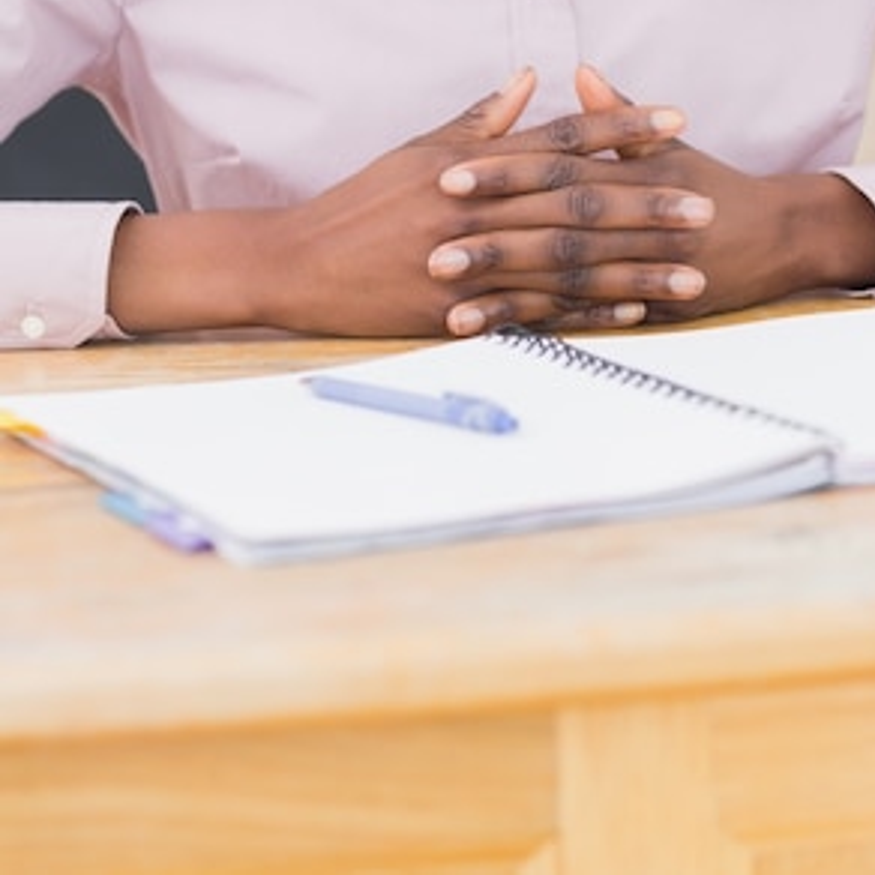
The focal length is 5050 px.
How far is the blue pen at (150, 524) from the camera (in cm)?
141.3
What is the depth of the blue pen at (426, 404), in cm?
148.3
